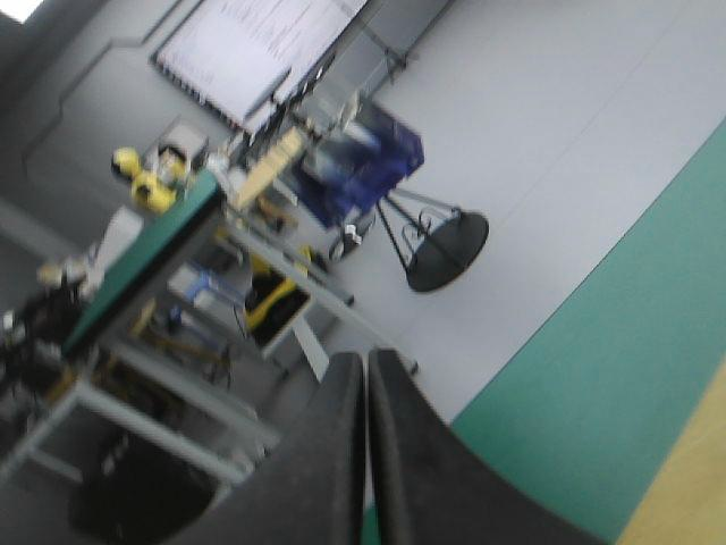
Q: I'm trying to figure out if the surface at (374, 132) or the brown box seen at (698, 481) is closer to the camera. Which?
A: the brown box seen at (698, 481)
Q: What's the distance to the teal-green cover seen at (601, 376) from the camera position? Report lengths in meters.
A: 0.549 m
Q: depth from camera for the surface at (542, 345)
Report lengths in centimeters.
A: 63.6 cm
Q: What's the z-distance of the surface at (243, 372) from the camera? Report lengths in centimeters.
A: 379.4 cm
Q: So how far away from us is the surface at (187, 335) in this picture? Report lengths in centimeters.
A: 409.2 cm
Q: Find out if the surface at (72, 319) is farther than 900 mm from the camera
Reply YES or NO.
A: YES
